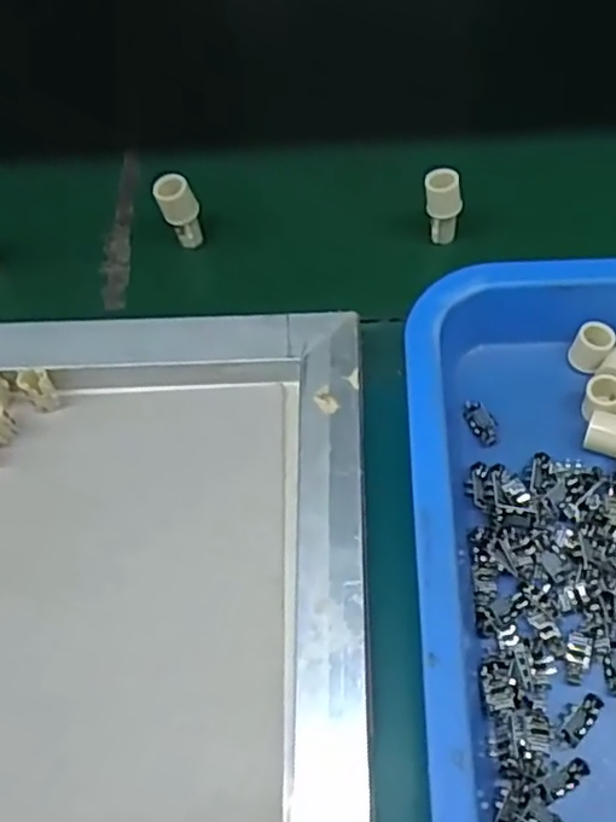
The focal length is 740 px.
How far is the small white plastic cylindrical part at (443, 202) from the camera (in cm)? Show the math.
Opposite edges: (441, 167), (447, 245)
Actual size ~ 4.5 cm
Size in the image = sqrt((447 - 441)**2 + (245 - 167)**2) = 78 px
Distance from the camera = focal length * actual size / size in the image = 740 * 4.5 / 78 = 42.7 cm
